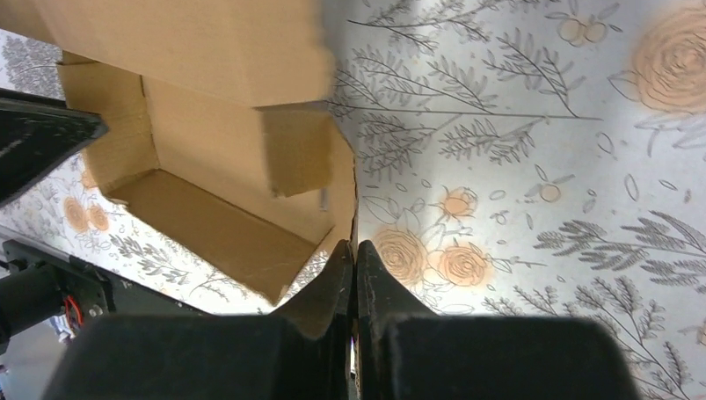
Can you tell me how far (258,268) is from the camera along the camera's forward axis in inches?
9.28

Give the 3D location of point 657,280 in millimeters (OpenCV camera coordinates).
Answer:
(149, 39, 182)

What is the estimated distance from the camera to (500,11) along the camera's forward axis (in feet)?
0.58

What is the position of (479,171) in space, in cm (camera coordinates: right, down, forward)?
(6.9, -1.5, 20.5)

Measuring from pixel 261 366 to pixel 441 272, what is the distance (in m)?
0.21

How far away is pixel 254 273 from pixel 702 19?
24.6cm

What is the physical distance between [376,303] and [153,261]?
1.131 feet

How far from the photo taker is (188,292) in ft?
1.16

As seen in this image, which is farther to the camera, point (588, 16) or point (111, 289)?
point (111, 289)

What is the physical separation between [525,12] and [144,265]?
1.236ft

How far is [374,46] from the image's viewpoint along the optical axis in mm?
210

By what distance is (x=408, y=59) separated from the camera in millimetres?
204

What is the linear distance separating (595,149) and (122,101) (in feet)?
0.99

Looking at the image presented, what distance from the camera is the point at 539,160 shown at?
19.0cm

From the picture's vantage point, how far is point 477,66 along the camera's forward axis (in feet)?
0.62

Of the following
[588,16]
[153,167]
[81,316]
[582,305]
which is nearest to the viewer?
[588,16]

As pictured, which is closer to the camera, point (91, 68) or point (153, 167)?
point (91, 68)

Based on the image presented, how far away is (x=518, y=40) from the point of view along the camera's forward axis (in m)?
0.18

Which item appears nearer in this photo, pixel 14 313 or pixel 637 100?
pixel 637 100

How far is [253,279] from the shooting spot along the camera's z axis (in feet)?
0.75

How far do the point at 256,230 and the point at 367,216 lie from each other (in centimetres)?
7.7

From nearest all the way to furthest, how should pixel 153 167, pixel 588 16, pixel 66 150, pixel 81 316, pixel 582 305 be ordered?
pixel 588 16 < pixel 582 305 < pixel 66 150 < pixel 153 167 < pixel 81 316

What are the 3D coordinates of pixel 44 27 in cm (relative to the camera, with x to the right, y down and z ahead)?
(-16.1, -9.0, 19.8)
